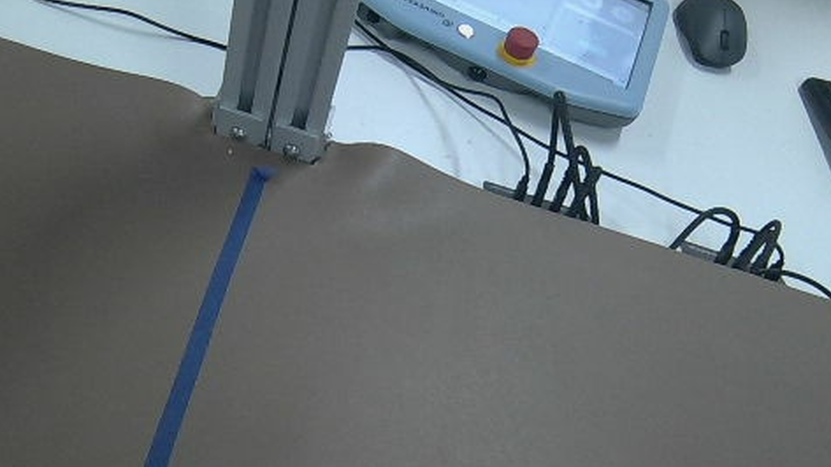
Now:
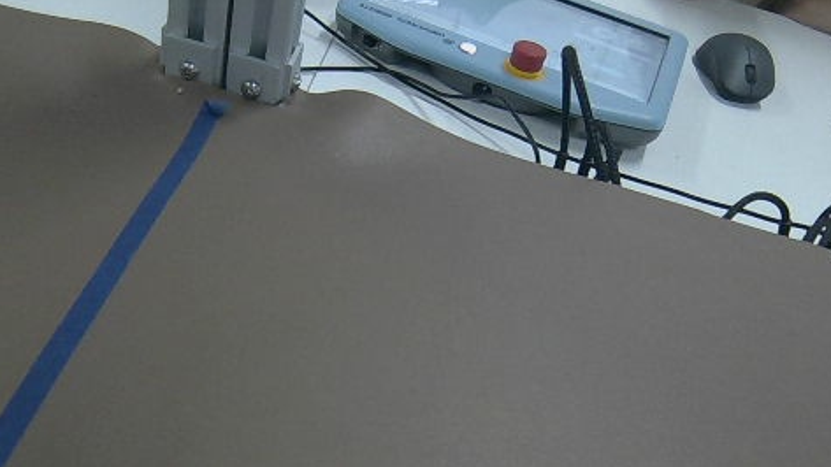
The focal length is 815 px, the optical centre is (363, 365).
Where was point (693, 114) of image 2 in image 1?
[668, 84]
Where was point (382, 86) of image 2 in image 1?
[384, 66]
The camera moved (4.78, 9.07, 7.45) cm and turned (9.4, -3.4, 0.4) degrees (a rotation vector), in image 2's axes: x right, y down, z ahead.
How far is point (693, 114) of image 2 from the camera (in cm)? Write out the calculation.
Same point in image 1: (668, 84)
Lens distortion: small
With the camera's turn undone = (668, 84) rotated by (-9.4, 3.4, -0.4) degrees = (709, 220)
Parallax in y = 220 − 114 = 106 px
Pixels from centre = 220 − 365 = -145 px
Depth = (focal length × move down − pixels from centre × move ahead) / parallax = (815 × 9.07 − (-145) × 7.45) / 106 = (7392.05 − (-1080.25)) / 106 = 8472.3 / 106 = 79.9 cm
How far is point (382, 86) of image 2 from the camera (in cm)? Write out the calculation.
Same point in image 1: (384, 66)
Lens distortion: small
With the camera's turn undone = (384, 66) rotated by (-9.4, 3.4, -0.4) degrees = (429, 209)
Parallax in y = 209 − 86 = 123 px
Pixels from centre = 209 − 365 = -156 px
Depth = (focal length × move down − pixels from centre × move ahead) / parallax = (815 × 9.07 − (-156) × 7.45) / 123 = (7392.05 − (-1162.2)) / 123 = 8554.25 / 123 = 69.5 cm
